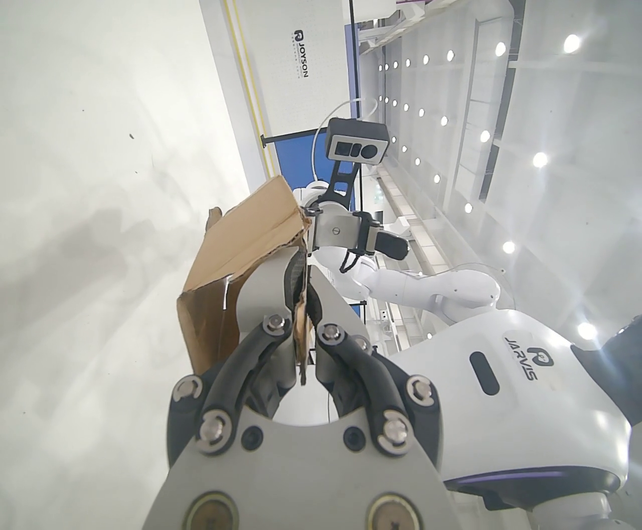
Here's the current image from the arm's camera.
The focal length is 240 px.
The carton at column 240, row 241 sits 13cm from the camera.
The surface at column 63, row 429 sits 18cm from the camera.
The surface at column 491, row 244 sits 487cm from the camera.
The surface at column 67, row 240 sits 20cm from the camera.
